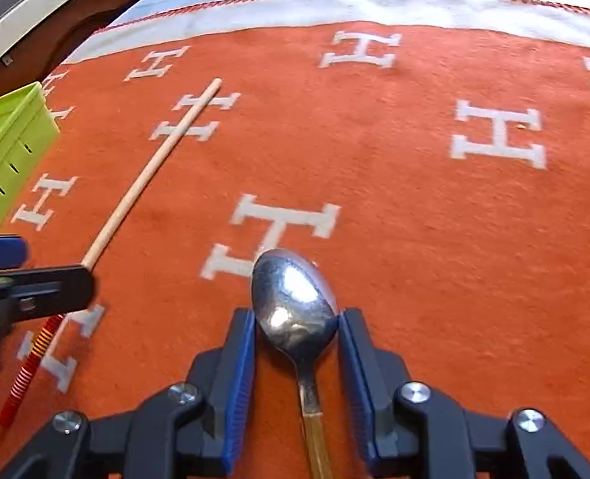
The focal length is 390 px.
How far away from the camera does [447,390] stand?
0.111 meters

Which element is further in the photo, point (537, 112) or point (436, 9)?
point (436, 9)

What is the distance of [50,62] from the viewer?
40.6 cm

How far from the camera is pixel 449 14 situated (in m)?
0.232

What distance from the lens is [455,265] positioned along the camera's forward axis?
0.134 metres

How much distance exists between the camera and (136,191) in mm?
193

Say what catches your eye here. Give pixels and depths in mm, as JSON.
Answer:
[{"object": "spoon", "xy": [295, 296], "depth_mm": 127}]

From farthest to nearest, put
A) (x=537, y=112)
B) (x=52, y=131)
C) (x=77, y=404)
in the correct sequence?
(x=52, y=131) → (x=537, y=112) → (x=77, y=404)

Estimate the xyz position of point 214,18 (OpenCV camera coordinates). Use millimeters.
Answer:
(-75, -204, 311)

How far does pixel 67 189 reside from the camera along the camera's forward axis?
0.219 metres

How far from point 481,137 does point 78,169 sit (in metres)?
0.243

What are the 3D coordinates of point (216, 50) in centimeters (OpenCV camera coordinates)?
(-6.1, -14.6, 27.0)

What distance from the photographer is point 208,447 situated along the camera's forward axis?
0.225 feet

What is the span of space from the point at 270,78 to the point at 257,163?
7.6 cm

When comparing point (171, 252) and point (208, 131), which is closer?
point (171, 252)

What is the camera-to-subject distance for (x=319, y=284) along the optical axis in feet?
0.434

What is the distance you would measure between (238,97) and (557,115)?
18.4 centimetres

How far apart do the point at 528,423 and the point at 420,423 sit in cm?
2.5
